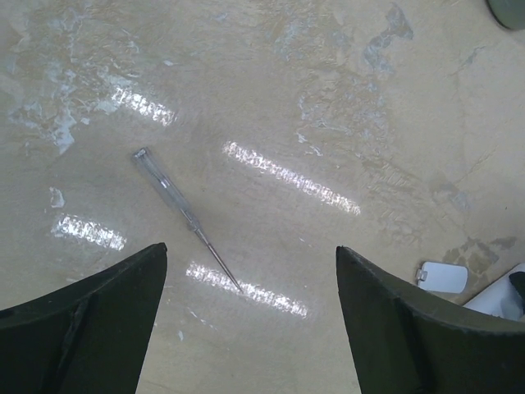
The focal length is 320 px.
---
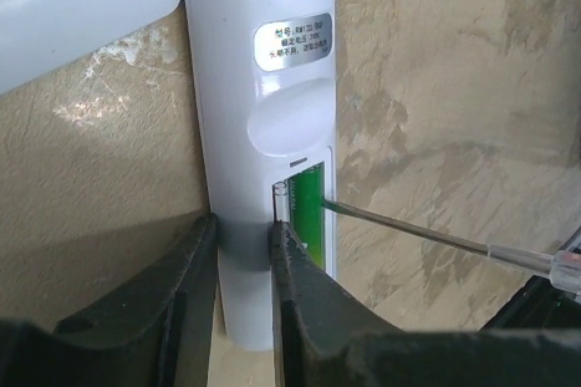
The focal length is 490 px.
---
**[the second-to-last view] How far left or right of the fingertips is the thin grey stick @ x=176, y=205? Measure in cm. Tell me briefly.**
Best guess: 6.0 cm left.

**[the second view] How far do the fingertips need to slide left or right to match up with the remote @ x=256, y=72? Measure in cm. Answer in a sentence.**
My estimate is 0.5 cm right.

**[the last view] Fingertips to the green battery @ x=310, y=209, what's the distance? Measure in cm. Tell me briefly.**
2.2 cm from the fingertips.

